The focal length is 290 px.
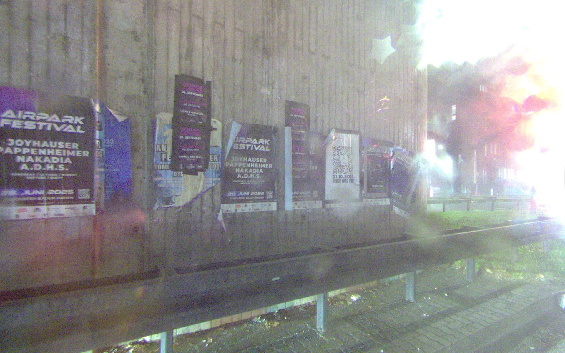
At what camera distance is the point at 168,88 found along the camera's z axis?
2.43 metres

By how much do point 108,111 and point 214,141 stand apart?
85 centimetres

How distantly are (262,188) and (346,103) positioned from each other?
60.3 inches

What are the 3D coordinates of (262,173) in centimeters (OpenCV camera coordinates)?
(-22, -5, 292)

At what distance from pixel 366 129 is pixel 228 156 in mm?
1913

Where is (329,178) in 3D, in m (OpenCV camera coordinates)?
(0.53, -0.01, 3.40)

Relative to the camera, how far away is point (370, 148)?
3780 millimetres

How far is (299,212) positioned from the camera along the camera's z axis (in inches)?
124

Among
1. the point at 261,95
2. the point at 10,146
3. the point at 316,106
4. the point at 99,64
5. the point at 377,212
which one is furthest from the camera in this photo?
the point at 377,212

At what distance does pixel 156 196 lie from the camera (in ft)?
7.79

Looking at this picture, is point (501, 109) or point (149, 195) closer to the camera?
point (149, 195)

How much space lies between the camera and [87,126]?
2.16 metres

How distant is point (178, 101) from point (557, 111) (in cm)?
8572

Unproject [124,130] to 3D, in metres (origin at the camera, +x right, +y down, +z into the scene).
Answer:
(-1.27, -0.37, 2.30)

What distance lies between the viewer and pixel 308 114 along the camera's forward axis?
3.24m

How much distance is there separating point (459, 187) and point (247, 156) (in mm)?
47500

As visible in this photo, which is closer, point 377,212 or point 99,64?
point 99,64

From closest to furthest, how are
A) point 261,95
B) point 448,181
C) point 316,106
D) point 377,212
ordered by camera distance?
point 261,95, point 316,106, point 377,212, point 448,181

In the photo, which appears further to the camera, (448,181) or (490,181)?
(490,181)

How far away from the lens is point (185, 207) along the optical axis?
251 cm

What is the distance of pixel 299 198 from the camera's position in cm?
319

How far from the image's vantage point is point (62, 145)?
207 cm

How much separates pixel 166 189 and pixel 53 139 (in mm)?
825
